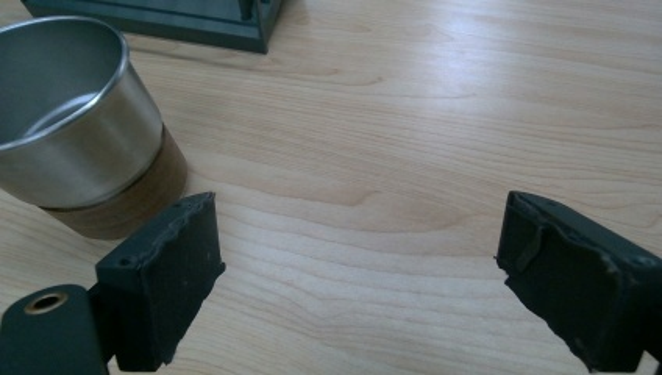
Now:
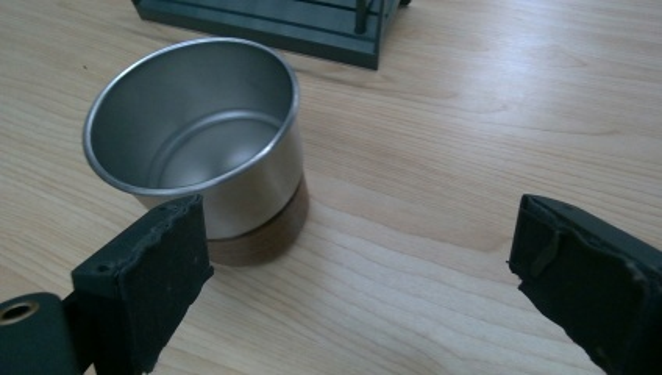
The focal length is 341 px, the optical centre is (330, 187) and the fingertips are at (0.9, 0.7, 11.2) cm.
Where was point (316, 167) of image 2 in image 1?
[200, 145]
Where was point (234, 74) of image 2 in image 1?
[88, 53]
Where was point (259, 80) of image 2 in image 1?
[112, 57]
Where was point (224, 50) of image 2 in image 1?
[69, 29]
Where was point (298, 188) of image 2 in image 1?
[161, 153]
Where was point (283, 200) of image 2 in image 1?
[137, 164]
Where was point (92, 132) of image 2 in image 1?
out of view
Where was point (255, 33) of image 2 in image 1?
[147, 25]
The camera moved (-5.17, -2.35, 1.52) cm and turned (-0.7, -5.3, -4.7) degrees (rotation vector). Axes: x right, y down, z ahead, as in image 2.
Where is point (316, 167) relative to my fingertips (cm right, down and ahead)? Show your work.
Match in image 1: (200, 145)
Lens distortion: small
With the camera's turn undone = (200, 145) rotated by (0.7, 5.3, 4.7) degrees = (239, 133)
Disparity in x = 239 - 316 = -77 px
Pixels from centre = 239 - 330 = -91 px
Depth = (focal length × move right - pixels from centre × move ahead) / disparity = (341 × (-5.17) - (-91) × 1.52) / (-77) = (-1762.97 - (-138.32)) / (-77) = -1624.65 / (-77) = 21.1 cm
Right of the camera = (x - centre x) × depth / focal length = (316 - 330) × 21.1 / 341 = -0.9 cm
Down from the camera = (y - centre y) × depth / focal length = (167 - 187) × 21.1 / 341 = -1.2 cm
From the fingertips = (right, down, depth) - fingertips = (-0.9, -1.2, 21.1) - (0.9, 0.7, 11.2) = (-1.8, -1.9, 9.9) cm
Between the fingers? no
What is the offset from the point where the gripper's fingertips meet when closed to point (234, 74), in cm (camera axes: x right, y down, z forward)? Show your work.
Match in image 1: (88, 53)
Lens distortion: small
With the camera's turn undone = (88, 53) rotated by (0.7, 5.3, 4.7) degrees = (143, 39)
Disparity in x = 143 - 234 = -91 px
Pixels from centre = 143 - 330 = -187 px
Depth = (focal length × move right - pixels from centre × move ahead) / disparity = (341 × (-5.17) - (-187) × 1.52) / (-91) = (-1762.97 - (-284.24)) / (-91) = -1478.73 / (-91) = 16.2 cm
Right of the camera = (x - centre x) × depth / focal length = (234 - 330) × 16.2 / 341 = -4.6 cm
Down from the camera = (y - centre y) × depth / focal length = (74 - 187) × 16.2 / 341 = -5.4 cm
From the fingertips = (right, down, depth) - fingertips = (-4.6, -5.4, 16.2) - (0.9, 0.7, 11.2) = (-5.5, -6.1, 5.0) cm
Between the fingers? no
